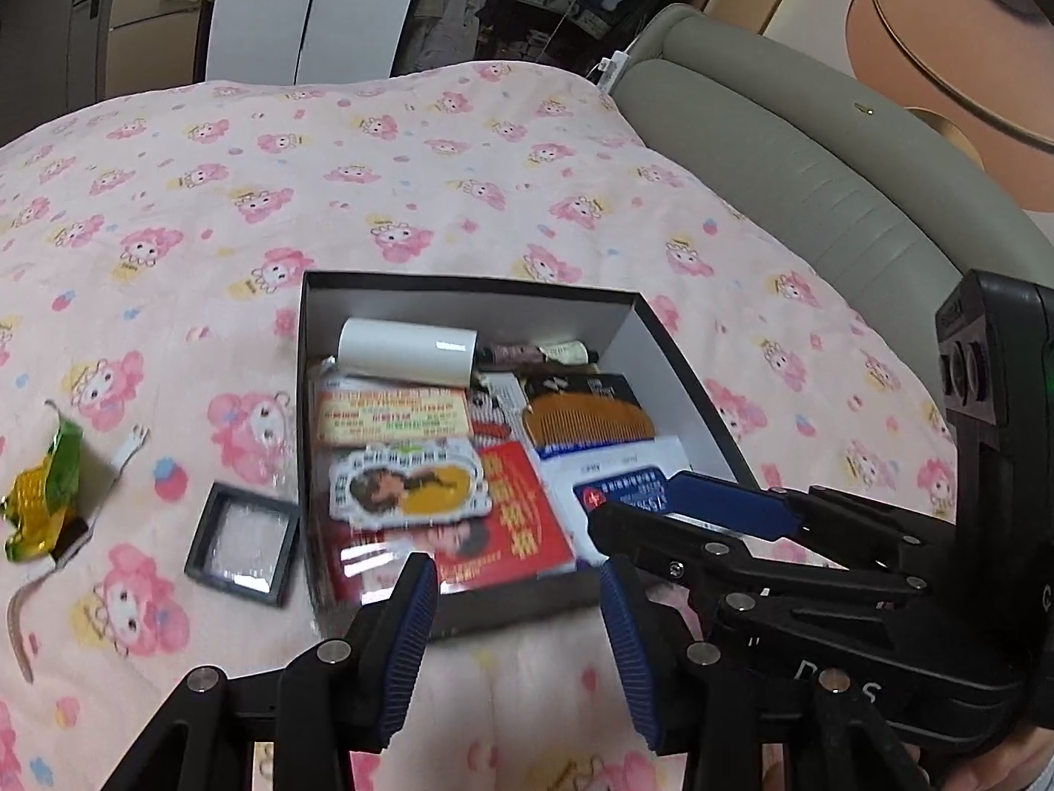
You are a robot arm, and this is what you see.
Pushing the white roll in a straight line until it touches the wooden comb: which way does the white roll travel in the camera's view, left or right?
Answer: right
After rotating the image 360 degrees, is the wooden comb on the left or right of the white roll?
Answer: right
